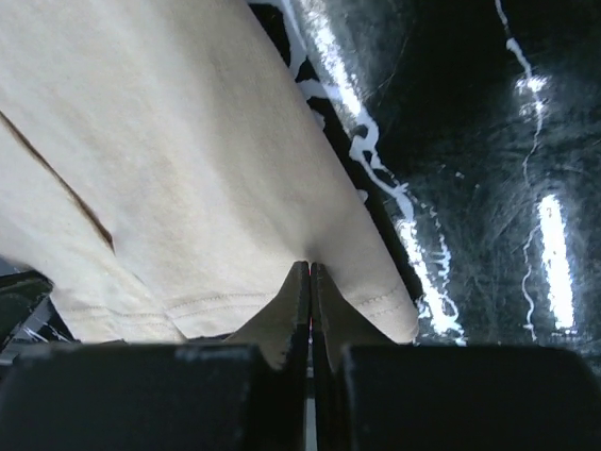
(1) What's farther from the viewpoint: the point at 220,281 or the point at 469,319?
Solution: Between the point at 220,281 and the point at 469,319, the object deeper in the scene is the point at 220,281.
(2) What's the z-distance of the point at 528,87 from the camera in centimetres?
Solution: The estimated depth of the point at 528,87 from the camera is 9.5 centimeters.
(3) Guess how far the point at 546,444 is from the lens. Report lengths in centimetres.
Solution: From where the picture was taken, the point at 546,444 is about 2.9 centimeters away.
(4) depth of the point at 507,176
Report lengths in centimetres.
Solution: Looking through the camera, the point at 507,176 is about 11.2 centimeters away.
